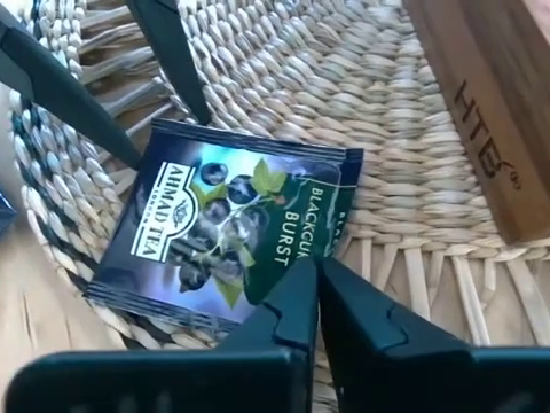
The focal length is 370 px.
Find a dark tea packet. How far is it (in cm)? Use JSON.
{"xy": [237, 207], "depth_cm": 11.9}
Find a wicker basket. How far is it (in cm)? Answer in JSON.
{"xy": [314, 69], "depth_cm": 14.2}
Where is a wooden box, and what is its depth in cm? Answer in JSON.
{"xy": [537, 61], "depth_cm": 8.1}
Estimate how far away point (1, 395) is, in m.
0.115
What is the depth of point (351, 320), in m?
0.073
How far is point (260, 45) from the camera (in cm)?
15.0
